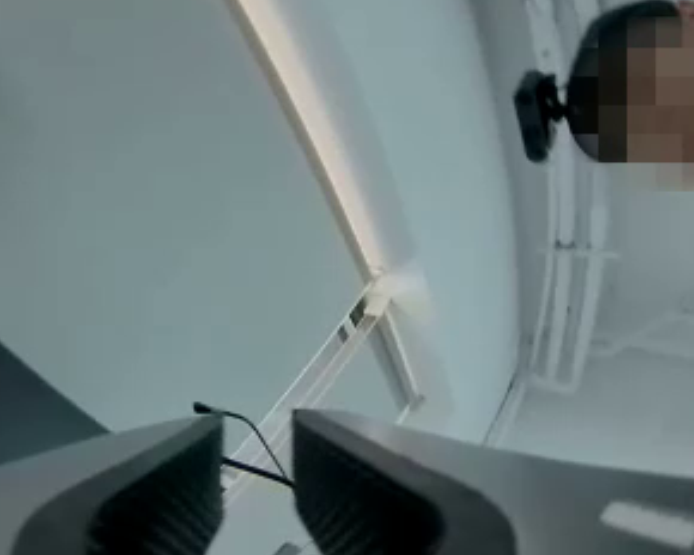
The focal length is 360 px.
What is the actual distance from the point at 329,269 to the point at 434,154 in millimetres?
469

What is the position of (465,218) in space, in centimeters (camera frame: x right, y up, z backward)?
(43.5, 20.8, -132.0)

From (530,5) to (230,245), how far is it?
144.2 cm

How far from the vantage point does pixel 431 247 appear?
3.675 ft

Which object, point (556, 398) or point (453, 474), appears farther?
point (556, 398)

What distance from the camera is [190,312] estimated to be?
0.664 metres

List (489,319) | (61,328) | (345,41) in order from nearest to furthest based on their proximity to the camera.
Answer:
(61,328)
(345,41)
(489,319)

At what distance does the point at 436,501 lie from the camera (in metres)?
0.071

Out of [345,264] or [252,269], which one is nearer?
[252,269]

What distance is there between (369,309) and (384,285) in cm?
11.6

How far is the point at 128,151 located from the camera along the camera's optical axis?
1.651 ft

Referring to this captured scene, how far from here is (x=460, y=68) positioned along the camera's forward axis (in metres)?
1.163

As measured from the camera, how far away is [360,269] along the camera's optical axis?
43.19 inches

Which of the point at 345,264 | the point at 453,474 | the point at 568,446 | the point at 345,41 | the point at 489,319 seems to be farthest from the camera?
the point at 568,446

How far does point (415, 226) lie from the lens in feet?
3.336

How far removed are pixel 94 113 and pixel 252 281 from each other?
465 millimetres

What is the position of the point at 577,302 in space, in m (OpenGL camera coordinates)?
(1.538, -0.183, -2.315)

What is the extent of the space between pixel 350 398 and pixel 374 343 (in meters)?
0.211

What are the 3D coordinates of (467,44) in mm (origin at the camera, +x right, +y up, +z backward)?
(488, 857, -1214)

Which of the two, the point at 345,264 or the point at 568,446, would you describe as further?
the point at 568,446

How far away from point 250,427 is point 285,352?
0.687 ft

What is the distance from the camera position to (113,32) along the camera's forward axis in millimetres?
431

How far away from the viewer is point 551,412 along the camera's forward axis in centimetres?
255.4
